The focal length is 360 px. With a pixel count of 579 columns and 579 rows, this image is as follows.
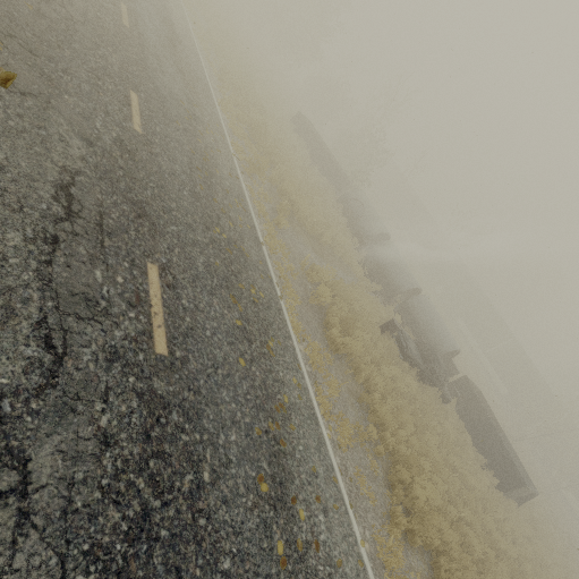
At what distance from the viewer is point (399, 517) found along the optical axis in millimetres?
7162

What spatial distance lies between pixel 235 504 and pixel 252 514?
29cm

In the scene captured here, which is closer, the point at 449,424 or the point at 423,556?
the point at 423,556

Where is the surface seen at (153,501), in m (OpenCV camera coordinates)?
(-1.30, 2.04, 3.46)

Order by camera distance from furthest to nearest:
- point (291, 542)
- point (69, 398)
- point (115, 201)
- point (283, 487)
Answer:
point (115, 201)
point (283, 487)
point (291, 542)
point (69, 398)

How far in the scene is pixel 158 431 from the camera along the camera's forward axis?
12.9 feet

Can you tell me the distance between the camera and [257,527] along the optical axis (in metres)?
4.22

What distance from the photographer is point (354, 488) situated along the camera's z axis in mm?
6818

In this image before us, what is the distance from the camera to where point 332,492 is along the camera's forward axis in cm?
590

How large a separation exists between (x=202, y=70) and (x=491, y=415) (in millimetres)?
22347

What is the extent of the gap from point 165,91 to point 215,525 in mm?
10090

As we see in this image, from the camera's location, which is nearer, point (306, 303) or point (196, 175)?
point (196, 175)

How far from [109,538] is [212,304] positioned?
3.60 m

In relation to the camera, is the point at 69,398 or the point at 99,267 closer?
the point at 69,398

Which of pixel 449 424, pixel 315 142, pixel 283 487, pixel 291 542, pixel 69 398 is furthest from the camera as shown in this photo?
pixel 315 142

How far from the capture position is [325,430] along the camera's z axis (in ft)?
22.8

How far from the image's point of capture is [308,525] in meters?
4.96

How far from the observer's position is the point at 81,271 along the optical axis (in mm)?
4390

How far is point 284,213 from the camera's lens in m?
12.7

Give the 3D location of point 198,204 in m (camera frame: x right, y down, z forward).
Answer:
(-1.86, -1.75, 7.76)

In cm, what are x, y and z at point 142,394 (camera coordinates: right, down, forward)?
(-162, 117, 404)
